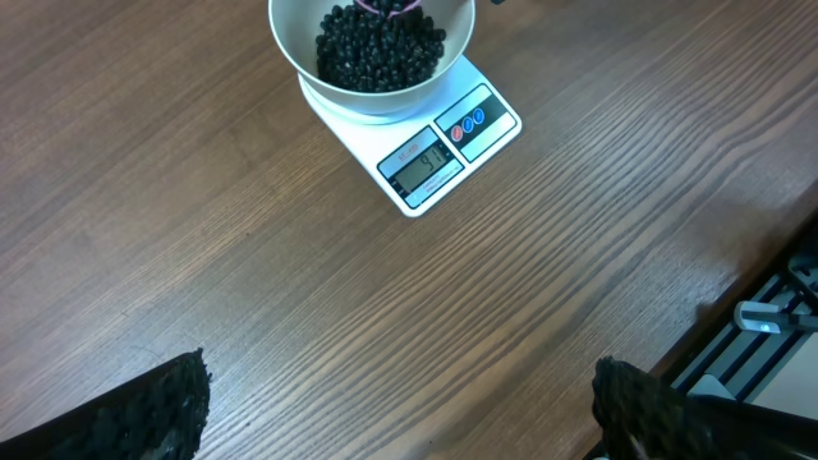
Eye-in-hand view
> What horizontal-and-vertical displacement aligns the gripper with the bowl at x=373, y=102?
Left 3 centimetres, up 2 centimetres.
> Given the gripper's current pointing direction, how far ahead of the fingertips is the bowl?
28 centimetres.
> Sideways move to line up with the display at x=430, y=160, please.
Right 2 centimetres.
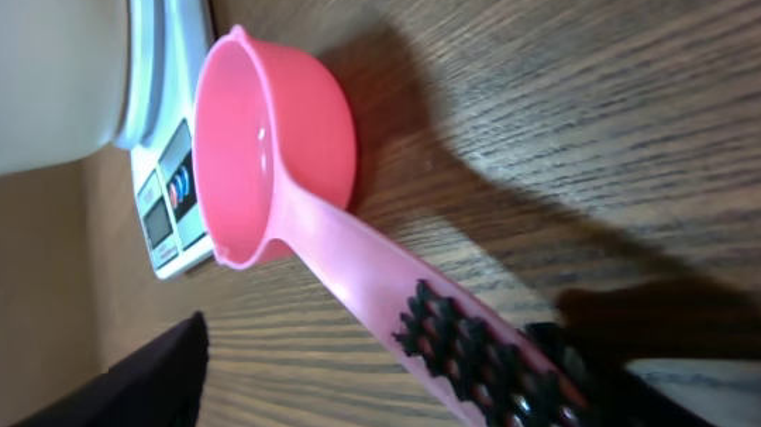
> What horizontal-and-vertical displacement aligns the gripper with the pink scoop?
Left 3 centimetres, up 3 centimetres.
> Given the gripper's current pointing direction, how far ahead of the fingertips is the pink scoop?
4 centimetres.
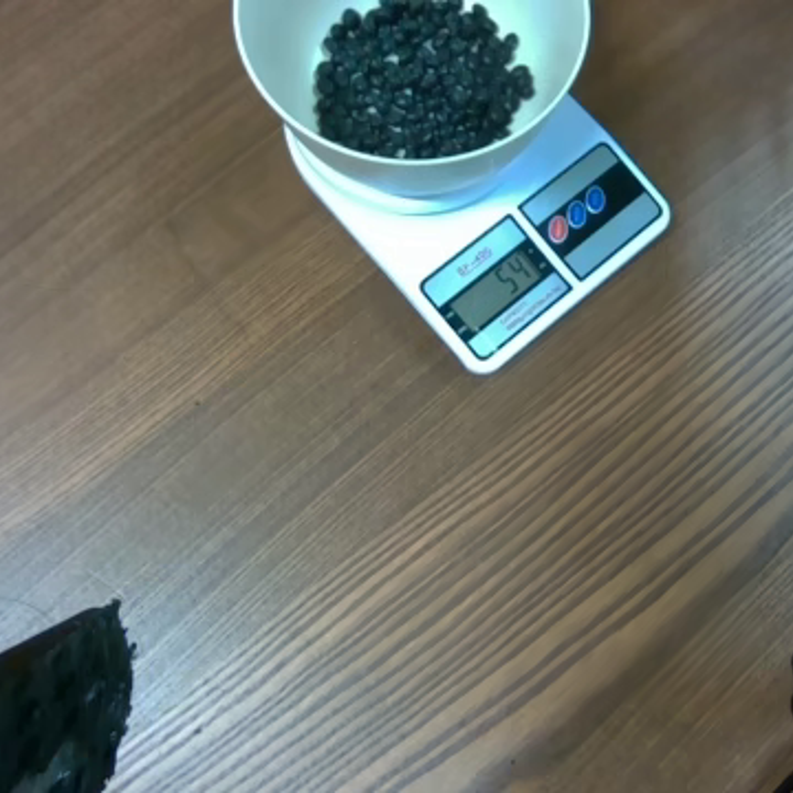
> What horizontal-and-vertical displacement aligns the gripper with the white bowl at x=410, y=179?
Left 3 centimetres, up 2 centimetres.
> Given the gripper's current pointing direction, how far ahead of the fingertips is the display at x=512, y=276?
31 centimetres.
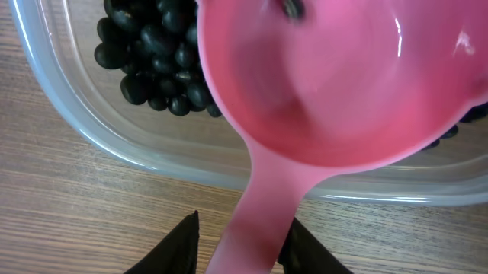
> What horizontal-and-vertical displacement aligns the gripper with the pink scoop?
Right 3 centimetres, up 5 centimetres.
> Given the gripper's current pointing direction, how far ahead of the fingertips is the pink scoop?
1 centimetre.
